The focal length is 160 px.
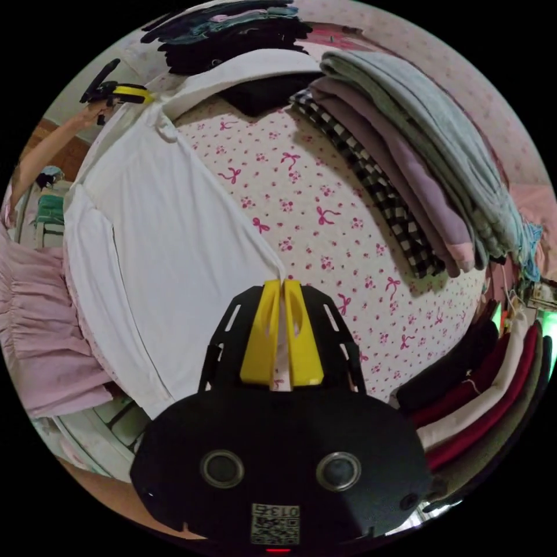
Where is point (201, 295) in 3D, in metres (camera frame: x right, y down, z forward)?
(-0.121, 0.020, 0.240)

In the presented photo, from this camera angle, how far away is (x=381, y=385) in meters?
0.247

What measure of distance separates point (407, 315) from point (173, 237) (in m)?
0.436

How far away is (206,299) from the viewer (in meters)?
0.240

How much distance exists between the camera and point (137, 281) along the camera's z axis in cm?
23.7

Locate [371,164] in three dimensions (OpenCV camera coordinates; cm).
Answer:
(14.7, -18.4, 18.9)

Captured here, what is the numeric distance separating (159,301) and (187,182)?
216 mm

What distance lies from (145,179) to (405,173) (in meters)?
0.459

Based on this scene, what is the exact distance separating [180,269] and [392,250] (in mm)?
356

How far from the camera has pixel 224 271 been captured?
238 millimetres

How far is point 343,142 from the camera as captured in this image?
0.200 metres

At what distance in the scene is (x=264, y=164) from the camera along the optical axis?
0.747 ft

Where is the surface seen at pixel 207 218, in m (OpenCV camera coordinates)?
(-0.112, -0.102, 0.234)

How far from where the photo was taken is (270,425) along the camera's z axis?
4.0 cm

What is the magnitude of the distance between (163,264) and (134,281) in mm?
83

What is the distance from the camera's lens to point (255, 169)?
0.229 m

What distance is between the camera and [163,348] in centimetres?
24.3

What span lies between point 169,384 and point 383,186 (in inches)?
20.68
